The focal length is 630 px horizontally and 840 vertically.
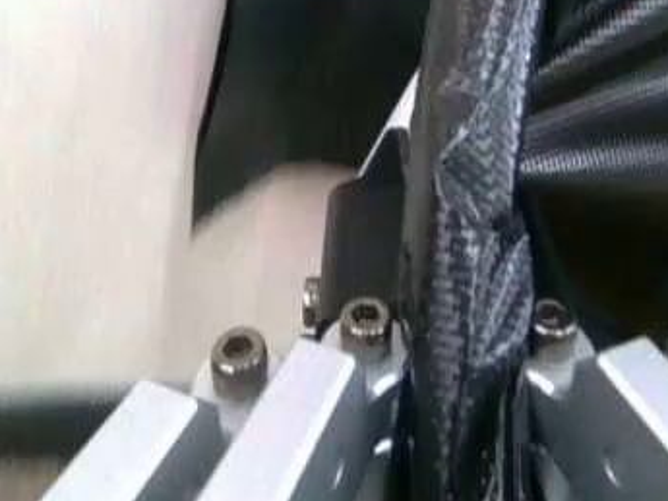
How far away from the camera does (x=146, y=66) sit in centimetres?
32.4

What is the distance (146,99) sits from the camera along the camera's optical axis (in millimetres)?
334

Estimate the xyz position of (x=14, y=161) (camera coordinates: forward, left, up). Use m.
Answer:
(0.329, 0.166, 0.035)

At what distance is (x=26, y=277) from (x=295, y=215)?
0.16 meters

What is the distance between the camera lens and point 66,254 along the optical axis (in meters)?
0.37

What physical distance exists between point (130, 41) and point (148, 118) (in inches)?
1.44

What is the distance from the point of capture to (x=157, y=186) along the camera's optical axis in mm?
365

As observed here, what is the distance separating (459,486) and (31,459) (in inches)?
16.86

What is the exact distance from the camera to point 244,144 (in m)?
0.31

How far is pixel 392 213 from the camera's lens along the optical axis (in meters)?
0.12

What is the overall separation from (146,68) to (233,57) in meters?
0.07

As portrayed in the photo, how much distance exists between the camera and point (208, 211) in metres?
0.33

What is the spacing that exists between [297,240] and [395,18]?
0.15 m

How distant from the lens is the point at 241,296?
1.405 ft

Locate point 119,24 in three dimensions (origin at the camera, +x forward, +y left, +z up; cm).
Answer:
(30.7, 10.6, 8.4)

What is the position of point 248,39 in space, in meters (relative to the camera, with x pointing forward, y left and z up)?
(0.277, 0.038, 0.071)

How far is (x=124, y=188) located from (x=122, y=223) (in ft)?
0.06

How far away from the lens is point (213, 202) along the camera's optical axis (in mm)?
322
